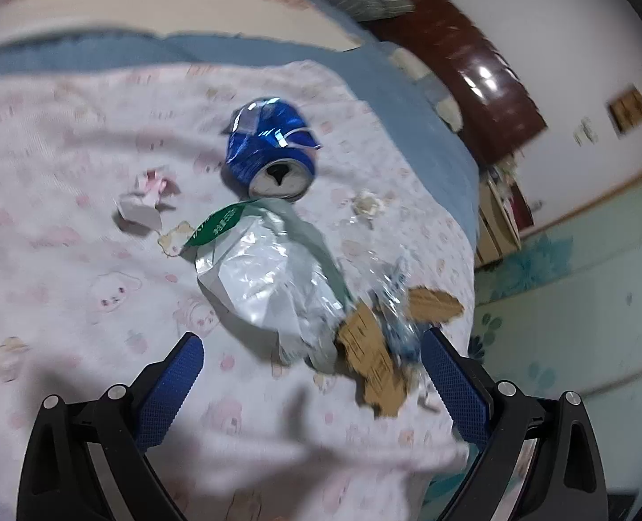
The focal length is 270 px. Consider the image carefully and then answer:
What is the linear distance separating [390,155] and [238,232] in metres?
0.408

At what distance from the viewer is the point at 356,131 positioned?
0.418 metres

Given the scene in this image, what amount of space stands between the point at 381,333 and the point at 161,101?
0.977 ft

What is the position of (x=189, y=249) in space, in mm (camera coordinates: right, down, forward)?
(-91, -8, 175)

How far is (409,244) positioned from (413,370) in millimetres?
195

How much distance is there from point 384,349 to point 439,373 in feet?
0.468

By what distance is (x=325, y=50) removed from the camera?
550 mm

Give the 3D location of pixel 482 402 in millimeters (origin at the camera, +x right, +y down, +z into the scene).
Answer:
(49, 42, 63)

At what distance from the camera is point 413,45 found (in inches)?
46.90

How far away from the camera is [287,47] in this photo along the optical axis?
433mm

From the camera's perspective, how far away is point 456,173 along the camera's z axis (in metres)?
0.781

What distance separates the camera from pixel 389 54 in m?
1.094

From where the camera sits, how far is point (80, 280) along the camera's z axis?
105mm

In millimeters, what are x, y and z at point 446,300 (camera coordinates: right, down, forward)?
(133, 42, 267)

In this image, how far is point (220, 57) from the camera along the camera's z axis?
290mm

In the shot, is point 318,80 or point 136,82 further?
point 318,80

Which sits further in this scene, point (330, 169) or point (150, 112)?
point (330, 169)

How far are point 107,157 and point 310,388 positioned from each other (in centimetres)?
22.7

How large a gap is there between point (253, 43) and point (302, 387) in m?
0.518

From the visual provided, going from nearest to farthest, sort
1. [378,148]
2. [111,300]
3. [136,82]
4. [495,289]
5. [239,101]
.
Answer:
[111,300], [136,82], [239,101], [378,148], [495,289]

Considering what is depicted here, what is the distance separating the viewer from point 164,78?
200mm

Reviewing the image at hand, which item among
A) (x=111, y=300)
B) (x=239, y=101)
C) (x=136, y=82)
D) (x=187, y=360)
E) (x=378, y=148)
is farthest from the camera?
(x=378, y=148)
